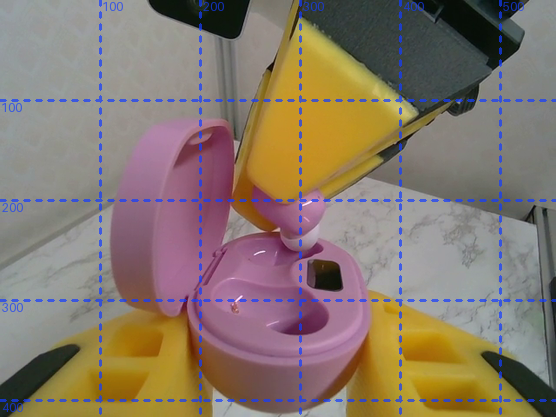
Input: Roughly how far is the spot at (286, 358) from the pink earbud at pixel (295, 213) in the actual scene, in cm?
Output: 3.5 centimetres
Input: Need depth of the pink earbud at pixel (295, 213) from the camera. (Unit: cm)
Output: 8.8 centimetres
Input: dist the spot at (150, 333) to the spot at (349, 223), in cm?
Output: 56.1 centimetres
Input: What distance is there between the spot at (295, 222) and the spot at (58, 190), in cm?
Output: 62.0 centimetres
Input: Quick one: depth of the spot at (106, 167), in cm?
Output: 65.2 centimetres
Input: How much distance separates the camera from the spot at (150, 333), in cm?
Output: 7.5 centimetres
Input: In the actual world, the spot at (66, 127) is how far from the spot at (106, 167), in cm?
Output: 11.3 centimetres
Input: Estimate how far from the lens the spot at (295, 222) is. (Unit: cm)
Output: 8.9 centimetres
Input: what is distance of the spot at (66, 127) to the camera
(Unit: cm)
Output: 55.5 centimetres
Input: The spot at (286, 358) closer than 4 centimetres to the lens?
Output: No
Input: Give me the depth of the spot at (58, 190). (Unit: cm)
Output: 58.0 centimetres
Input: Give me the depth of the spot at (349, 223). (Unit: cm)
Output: 61.2 centimetres
